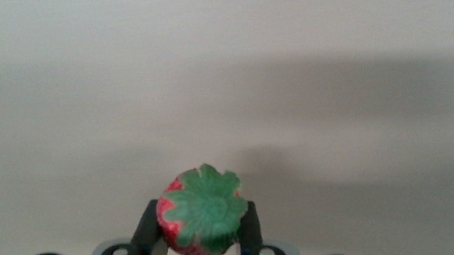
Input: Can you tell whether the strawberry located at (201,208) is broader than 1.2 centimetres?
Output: Yes
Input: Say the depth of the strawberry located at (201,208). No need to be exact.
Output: Maybe 0.13 metres.
